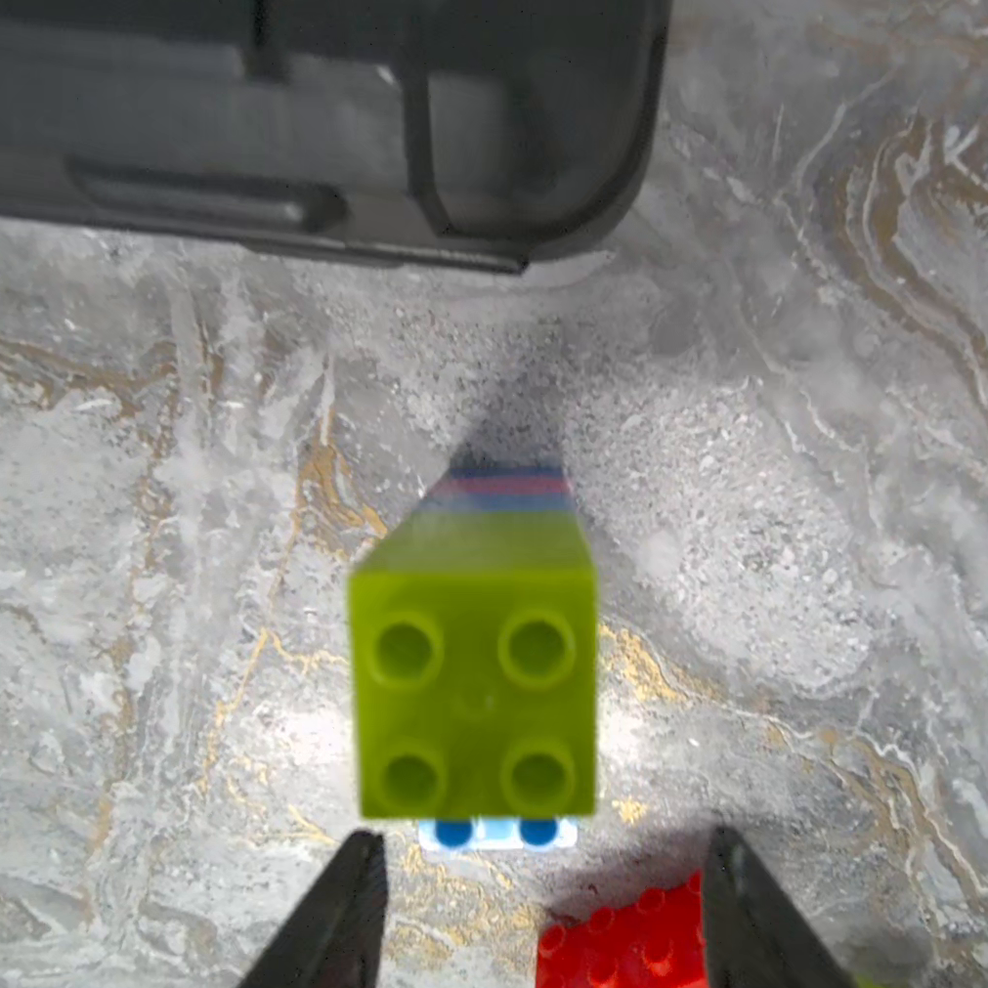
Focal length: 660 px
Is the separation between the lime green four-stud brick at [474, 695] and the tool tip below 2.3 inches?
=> yes
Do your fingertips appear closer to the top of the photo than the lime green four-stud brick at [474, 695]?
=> No.
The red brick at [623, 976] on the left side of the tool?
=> no
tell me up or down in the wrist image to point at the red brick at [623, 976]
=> Down, toward the red brick at [623, 976].
